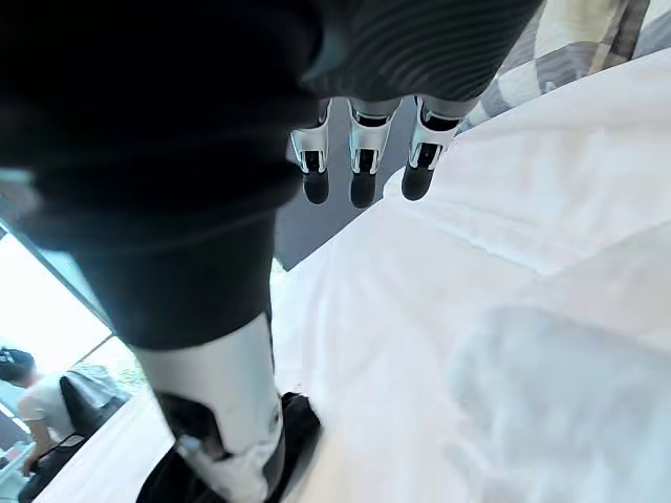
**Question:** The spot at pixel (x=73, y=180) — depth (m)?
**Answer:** 0.044 meters

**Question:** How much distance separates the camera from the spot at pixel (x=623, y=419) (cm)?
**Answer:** 14.8 centimeters

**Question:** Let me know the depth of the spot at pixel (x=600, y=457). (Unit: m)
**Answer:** 0.143 meters

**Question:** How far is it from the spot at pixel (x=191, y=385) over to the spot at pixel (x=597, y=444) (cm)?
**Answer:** 18.6 centimeters

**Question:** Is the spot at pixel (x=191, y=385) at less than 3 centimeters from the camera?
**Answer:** no

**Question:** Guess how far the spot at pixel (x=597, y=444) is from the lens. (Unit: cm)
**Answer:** 14.8 centimeters

